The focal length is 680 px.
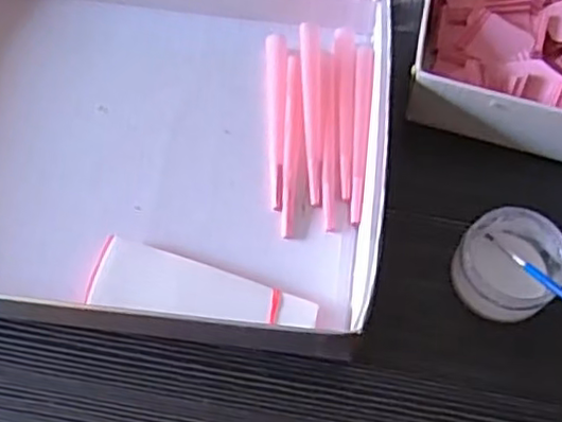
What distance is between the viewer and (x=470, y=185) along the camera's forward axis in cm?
38.6

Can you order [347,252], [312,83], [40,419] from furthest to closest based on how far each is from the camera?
[312,83]
[347,252]
[40,419]

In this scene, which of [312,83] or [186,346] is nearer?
[186,346]

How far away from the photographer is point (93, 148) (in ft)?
1.231

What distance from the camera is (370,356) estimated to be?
329 mm

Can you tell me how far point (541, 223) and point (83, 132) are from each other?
9.69 inches

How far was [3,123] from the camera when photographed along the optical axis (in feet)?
1.263

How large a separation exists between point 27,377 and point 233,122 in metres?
0.174

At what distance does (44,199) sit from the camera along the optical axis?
1.176 ft

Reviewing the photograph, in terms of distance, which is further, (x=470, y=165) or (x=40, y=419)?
(x=470, y=165)

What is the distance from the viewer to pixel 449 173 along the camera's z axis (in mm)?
391

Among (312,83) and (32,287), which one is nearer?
(32,287)

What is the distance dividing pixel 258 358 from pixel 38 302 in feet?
0.360

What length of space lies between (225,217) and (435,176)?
0.401 feet

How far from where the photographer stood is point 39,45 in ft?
1.350

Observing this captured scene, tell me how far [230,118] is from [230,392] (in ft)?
0.515

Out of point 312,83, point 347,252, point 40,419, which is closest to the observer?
point 40,419

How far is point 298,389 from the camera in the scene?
1.052ft

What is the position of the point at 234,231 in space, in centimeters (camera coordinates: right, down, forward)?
(-2.4, 1.1, 35.8)

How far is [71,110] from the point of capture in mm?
387

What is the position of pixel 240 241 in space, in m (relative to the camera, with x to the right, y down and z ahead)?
(-0.021, 0.016, 0.355)

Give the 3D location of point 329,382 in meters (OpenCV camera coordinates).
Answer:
(0.023, 0.082, 0.322)

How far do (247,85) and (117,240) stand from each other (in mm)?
121
